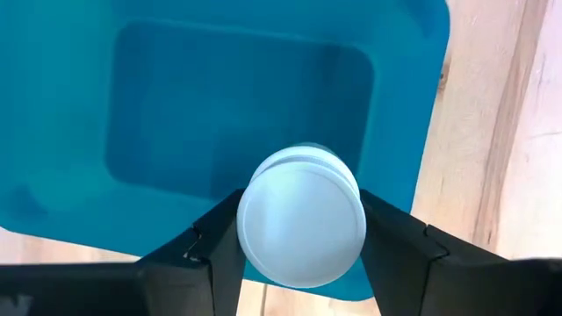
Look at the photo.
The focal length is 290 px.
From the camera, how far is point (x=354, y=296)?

Roughly 11.6cm from the viewpoint.

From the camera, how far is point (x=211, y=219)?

Roughly 7.8cm from the viewpoint.

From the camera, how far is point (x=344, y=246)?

Roughly 8.0cm from the viewpoint.

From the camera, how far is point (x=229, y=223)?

Roughly 7.6cm from the viewpoint.

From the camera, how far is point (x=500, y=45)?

Roughly 16.2cm from the viewpoint.

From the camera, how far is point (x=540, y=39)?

Roughly 16.0cm from the viewpoint.

